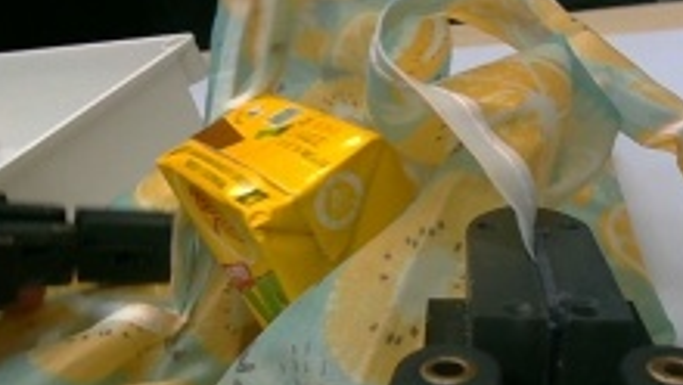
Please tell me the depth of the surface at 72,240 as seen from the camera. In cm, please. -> 24.9cm
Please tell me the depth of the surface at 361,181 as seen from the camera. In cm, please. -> 16.7cm
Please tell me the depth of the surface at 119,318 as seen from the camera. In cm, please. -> 23.0cm
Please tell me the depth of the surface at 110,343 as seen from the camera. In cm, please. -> 22.2cm
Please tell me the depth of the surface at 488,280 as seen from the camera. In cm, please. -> 8.6cm
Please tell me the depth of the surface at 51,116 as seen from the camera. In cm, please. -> 53.4cm
